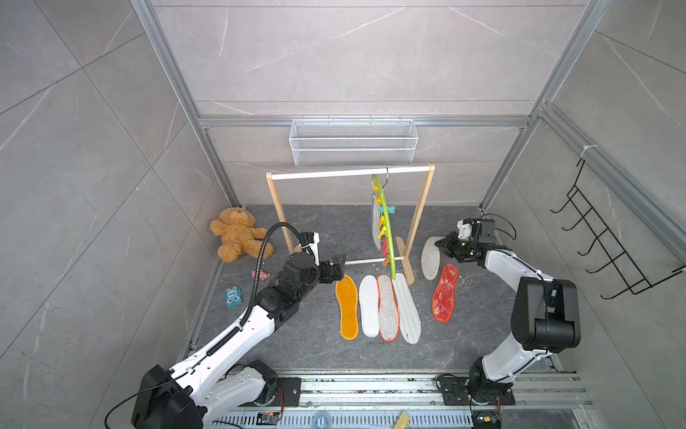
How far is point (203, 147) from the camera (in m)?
0.987
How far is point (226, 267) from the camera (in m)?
1.030
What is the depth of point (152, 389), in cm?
39.6
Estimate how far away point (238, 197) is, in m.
1.222
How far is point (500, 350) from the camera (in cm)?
60.2
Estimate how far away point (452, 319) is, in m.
0.893
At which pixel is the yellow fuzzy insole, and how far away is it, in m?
(347, 296), 0.942 m
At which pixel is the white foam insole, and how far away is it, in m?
(370, 308), 0.906 m
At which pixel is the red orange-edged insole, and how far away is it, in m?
(444, 295), 0.946 m
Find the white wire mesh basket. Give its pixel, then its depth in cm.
(321, 148), 95.1 cm
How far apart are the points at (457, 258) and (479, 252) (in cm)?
16.8
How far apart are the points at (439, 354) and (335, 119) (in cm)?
85.1
